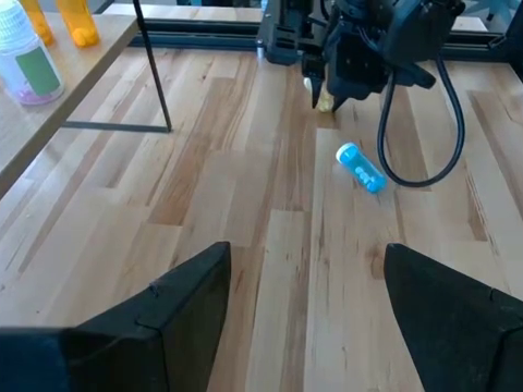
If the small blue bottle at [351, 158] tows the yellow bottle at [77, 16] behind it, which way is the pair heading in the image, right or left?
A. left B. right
B. right
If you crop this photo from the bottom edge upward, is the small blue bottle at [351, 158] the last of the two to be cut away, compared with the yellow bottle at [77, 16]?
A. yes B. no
B. no
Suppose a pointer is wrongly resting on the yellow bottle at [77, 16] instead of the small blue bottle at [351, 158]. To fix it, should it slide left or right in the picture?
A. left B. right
B. right
